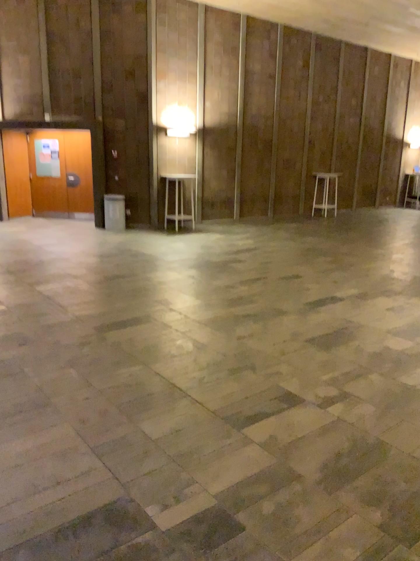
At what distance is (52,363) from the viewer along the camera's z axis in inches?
140

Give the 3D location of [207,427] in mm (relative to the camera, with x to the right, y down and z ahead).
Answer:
(-8, 910, 2770)

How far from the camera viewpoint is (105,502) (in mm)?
2143

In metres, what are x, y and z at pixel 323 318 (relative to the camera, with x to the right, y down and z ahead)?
(1.15, 0.44, 4.68)

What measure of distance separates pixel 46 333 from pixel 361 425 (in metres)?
2.78

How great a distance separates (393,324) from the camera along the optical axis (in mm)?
4539

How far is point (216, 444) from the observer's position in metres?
2.59

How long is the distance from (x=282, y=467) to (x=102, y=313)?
9.18ft

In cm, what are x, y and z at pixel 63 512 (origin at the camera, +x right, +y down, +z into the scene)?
(-65, 106, 206)

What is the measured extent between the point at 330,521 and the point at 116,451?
114 centimetres

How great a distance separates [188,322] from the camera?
14.8 feet

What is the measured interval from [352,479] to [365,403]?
2.71 ft

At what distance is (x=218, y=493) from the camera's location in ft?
7.23

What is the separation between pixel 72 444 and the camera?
256cm

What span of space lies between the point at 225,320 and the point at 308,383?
1.41 meters

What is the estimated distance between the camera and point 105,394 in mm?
3115

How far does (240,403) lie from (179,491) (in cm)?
93

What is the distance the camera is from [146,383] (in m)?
3.29
